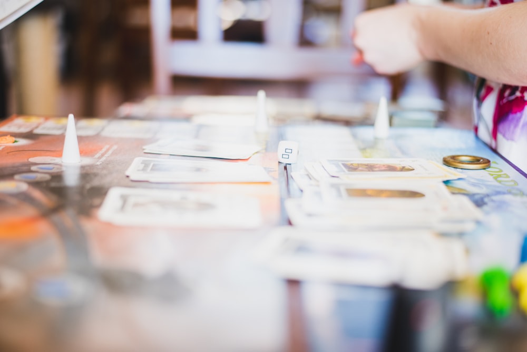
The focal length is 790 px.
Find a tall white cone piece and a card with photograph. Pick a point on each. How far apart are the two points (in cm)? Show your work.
Tall white cone piece: at (70, 143), depth ≈ 49.6 cm
Card with photograph: at (178, 209), depth ≈ 42.5 cm
Gap across the image ≈ 8.4 cm
Depth gap = 49.6 - 42.5 = 7.1 cm
Straight-line distance = √(gap across the image² + depth gap²) = √(8.4² + 7.1²) = 11.0 cm
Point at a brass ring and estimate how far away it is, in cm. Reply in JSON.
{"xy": [467, 162], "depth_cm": 51.8}
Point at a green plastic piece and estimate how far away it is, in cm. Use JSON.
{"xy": [497, 291], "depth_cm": 34.9}
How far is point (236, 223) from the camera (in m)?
0.410
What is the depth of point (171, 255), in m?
0.376
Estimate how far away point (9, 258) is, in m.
0.367
